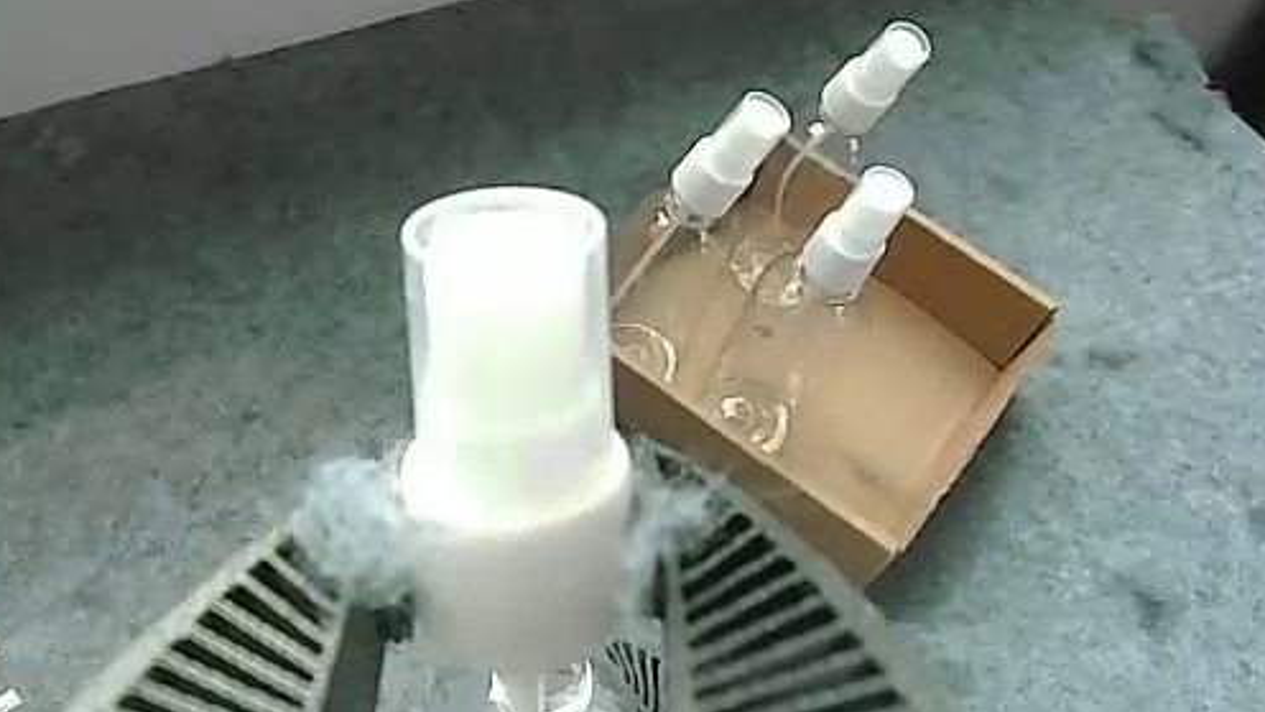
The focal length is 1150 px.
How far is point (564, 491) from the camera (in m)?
0.109
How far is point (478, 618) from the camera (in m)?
0.112
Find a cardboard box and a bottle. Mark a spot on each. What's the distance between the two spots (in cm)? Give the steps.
Cardboard box: pixel (942, 343), depth ~ 51.4 cm
Bottle: pixel (771, 366), depth ~ 49.5 cm
Gap across the image ~ 8.1 cm
Depth gap = 51.4 - 49.5 = 1.9 cm
Total distance = sqrt(gap across the image**2 + depth gap**2) = sqrt(8.1**2 + 1.9**2) = 8.3 cm
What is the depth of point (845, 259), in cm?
40.2
